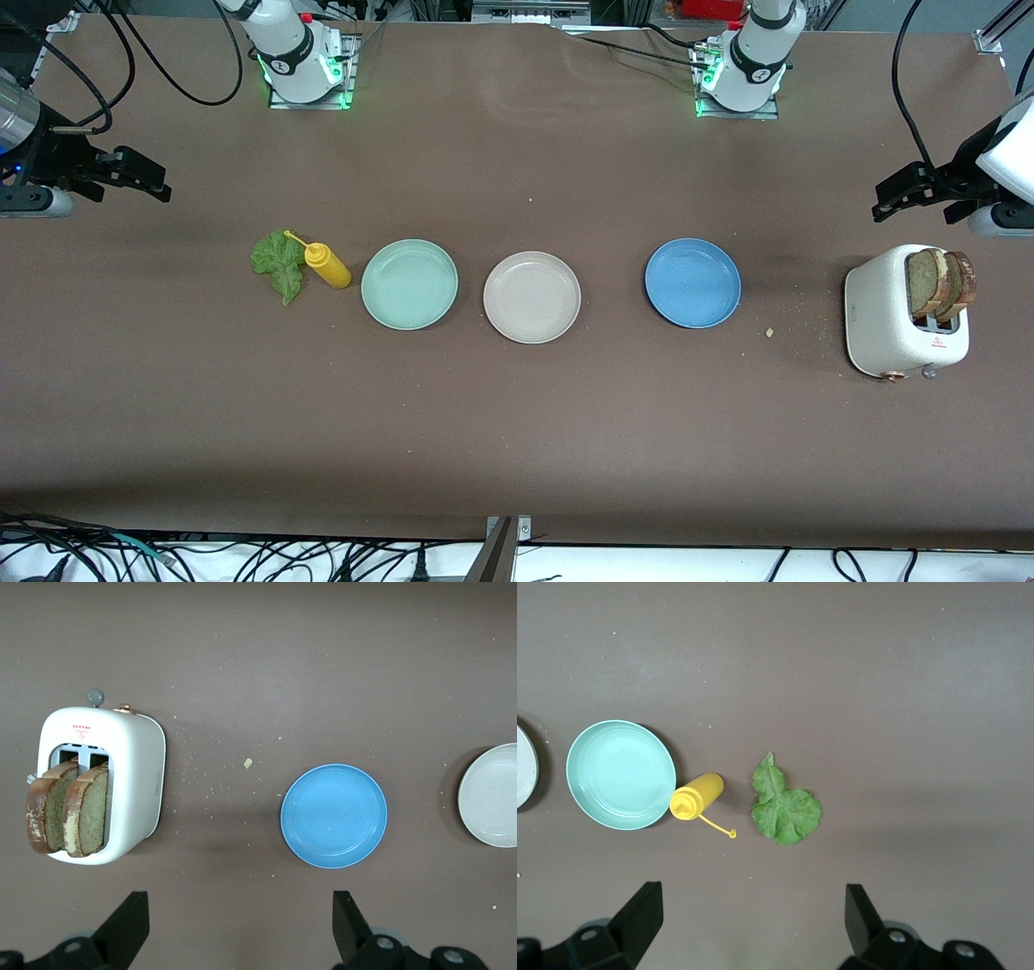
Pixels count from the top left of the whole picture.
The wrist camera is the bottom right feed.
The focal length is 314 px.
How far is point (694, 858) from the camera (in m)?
0.600
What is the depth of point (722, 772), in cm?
56.4
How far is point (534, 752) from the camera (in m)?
0.549
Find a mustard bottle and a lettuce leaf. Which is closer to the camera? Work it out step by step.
Mustard bottle: pixel (697, 798), depth ≈ 42.7 cm
Lettuce leaf: pixel (784, 807), depth ≈ 56.0 cm
Compare the depths: 42.7 < 56.0
Closer: mustard bottle
